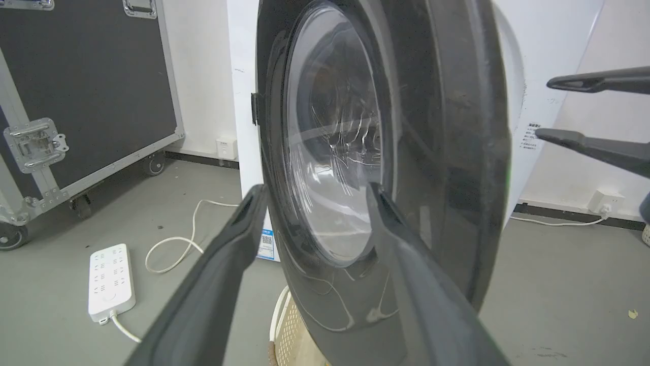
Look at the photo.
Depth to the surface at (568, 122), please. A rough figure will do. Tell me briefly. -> 86 cm, roughly.
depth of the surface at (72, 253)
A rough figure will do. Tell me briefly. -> Looks like 73 cm.
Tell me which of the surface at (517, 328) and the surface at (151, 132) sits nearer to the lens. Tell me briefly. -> That would be the surface at (517, 328).
